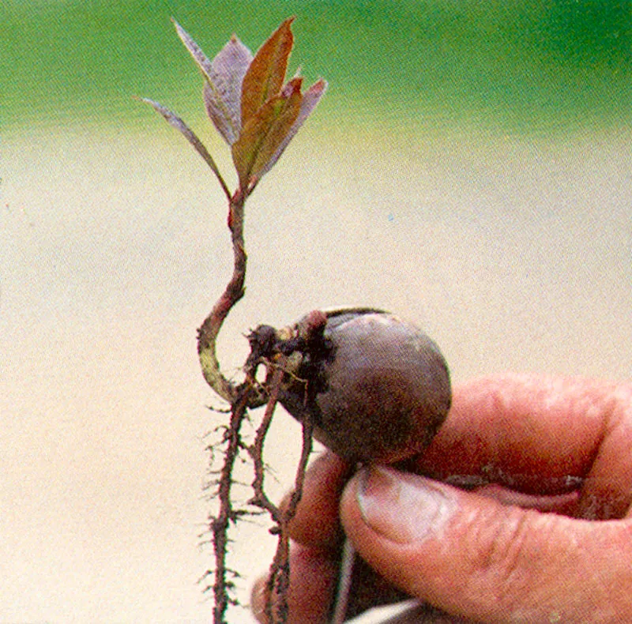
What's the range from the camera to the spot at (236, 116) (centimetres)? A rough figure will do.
~24 centimetres
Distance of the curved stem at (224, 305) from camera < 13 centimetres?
no
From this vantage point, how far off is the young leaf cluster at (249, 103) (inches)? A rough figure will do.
~9 inches
